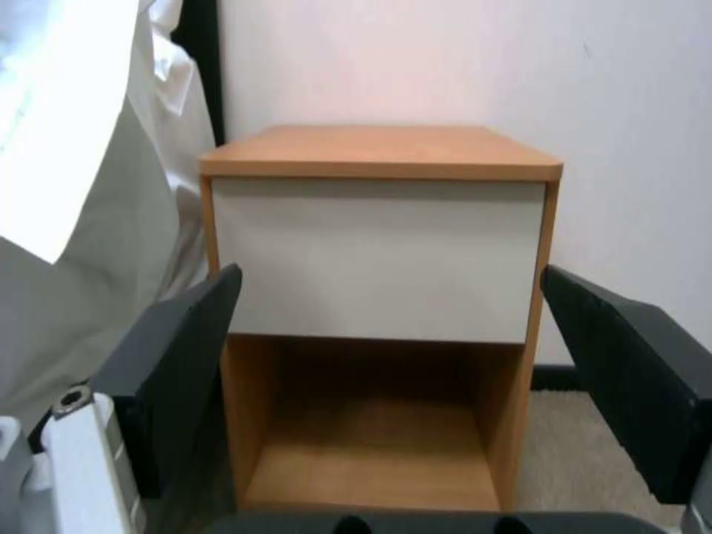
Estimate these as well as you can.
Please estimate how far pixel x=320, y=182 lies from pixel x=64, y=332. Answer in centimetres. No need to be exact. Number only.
24
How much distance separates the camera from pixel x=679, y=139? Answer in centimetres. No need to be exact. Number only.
65
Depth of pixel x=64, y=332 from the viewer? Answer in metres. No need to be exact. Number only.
0.25
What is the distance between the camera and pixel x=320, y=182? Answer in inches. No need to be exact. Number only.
15
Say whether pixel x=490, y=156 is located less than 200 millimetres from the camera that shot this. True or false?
false
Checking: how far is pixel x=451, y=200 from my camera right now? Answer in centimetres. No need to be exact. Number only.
39
